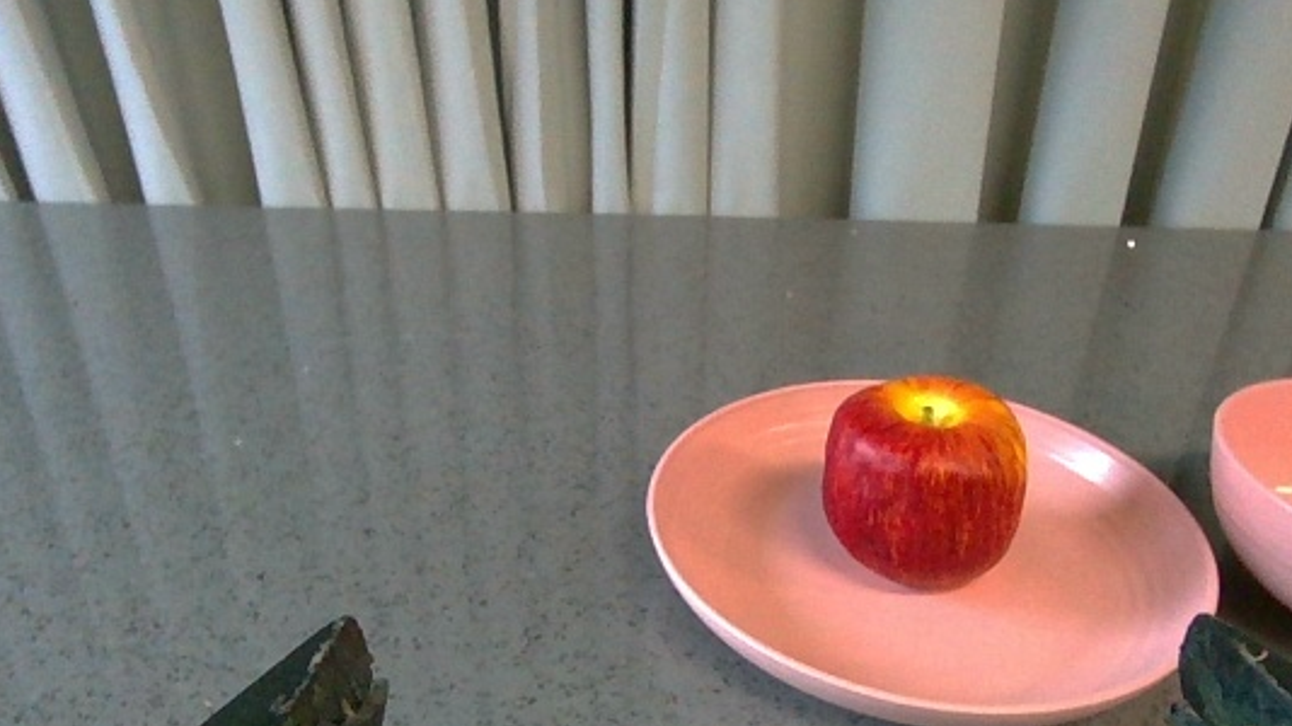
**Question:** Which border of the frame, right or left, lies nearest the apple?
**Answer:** right

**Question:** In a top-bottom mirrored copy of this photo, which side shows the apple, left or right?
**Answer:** right

